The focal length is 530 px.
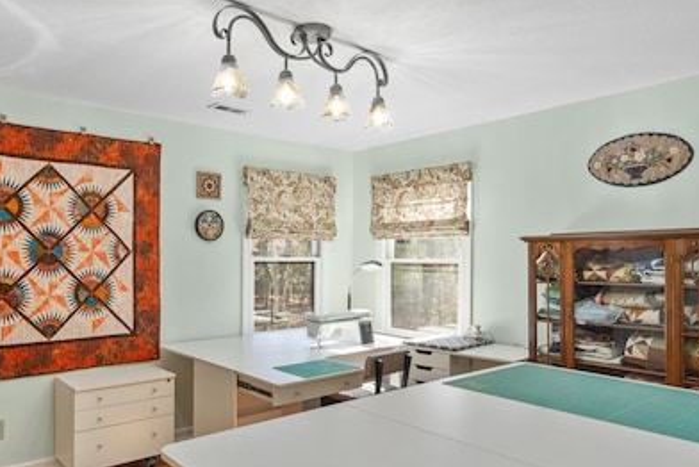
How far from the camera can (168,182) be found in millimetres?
3659

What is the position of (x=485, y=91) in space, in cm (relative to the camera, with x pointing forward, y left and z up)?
(331, -78, 83)

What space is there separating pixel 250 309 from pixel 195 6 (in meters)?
2.53

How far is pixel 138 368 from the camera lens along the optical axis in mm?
3377

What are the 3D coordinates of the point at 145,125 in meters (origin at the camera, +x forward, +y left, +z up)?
(3.55, 1.41, 0.74)

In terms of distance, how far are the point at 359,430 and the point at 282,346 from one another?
1.99 meters

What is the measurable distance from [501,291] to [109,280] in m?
2.67

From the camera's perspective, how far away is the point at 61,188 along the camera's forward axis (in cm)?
312

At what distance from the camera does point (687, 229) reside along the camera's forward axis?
3.02 meters

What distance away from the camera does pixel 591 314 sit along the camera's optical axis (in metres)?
3.18

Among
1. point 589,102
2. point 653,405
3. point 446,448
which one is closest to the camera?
point 446,448

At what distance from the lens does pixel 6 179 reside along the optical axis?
9.56 ft

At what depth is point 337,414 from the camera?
1.84 metres

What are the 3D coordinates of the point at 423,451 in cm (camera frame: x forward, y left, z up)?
(152, -20, -61)

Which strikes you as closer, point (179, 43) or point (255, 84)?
point (179, 43)

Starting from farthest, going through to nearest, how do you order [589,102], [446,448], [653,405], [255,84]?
1. [589,102]
2. [255,84]
3. [653,405]
4. [446,448]

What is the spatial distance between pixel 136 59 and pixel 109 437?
7.03ft

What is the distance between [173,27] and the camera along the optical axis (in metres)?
2.24

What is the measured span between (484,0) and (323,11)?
0.61 m

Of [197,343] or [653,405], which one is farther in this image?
[197,343]

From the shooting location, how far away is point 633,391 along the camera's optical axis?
229cm

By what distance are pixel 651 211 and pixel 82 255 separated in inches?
133

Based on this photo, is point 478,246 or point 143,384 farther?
point 478,246
